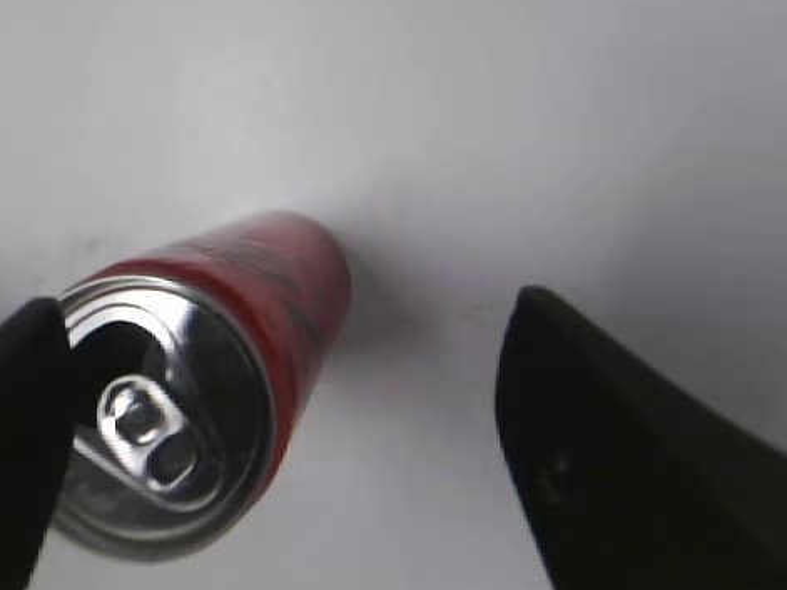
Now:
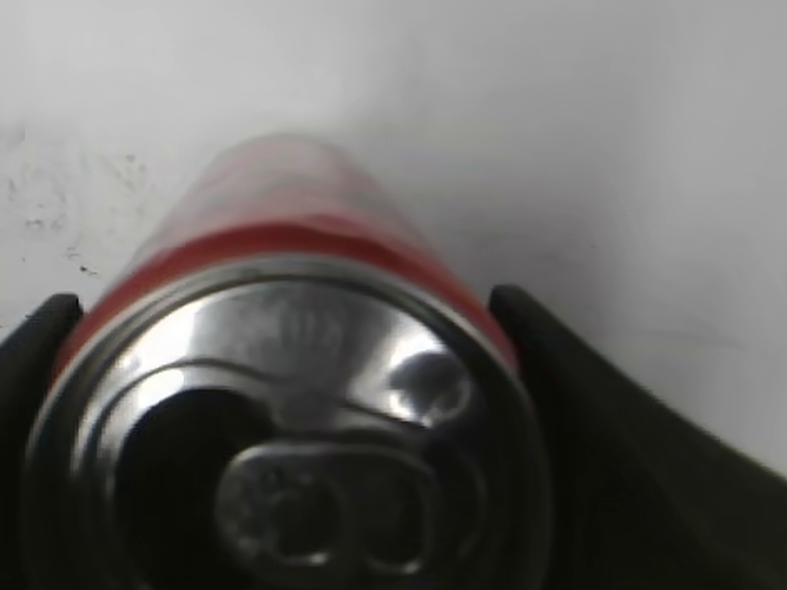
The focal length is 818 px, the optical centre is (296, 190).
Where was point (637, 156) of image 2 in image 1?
[603, 218]
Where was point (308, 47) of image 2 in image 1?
[292, 143]
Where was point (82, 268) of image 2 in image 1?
hidden
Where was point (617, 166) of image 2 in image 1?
[585, 229]
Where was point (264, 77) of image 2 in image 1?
[257, 171]
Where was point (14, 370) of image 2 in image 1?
on the gripper
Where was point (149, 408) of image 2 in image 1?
moved
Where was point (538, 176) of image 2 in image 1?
[511, 242]
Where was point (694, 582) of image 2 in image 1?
on the gripper
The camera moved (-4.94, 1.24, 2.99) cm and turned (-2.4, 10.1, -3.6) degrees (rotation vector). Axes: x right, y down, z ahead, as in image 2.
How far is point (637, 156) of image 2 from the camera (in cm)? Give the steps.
Match in image 1: (603, 218)
Lens distortion: small
Without the rotation = (603, 218) rotated by (2.4, -10.1, 3.6) degrees = (446, 197)
Disparity in x = 446 - 637 = -191 px
Pixels from centre = 446 - 296 = 150 px
Depth = (focal length * move right - pixels from centre * move ahead) / disparity = (818 * (-4.94) - 150 * 2.99) / (-191) = (-4040.92 - 448.5) / (-191) = -4489.42 / (-191) = 23.5 cm
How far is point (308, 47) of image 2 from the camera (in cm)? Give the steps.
Match in image 1: (292, 143)
Lens distortion: small
Without the rotation = (292, 143) rotated by (2.4, -10.1, 3.6) degrees = (150, 103)
Disparity in x = 150 - 308 = -158 px
Pixels from centre = 150 - 296 = -146 px
Depth = (focal length * move right - pixels from centre * move ahead) / disparity = (818 * (-4.94) - (-146) * 2.99) / (-158) = (-4040.92 - (-436.54)) / (-158) = -3604.38 / (-158) = 22.8 cm
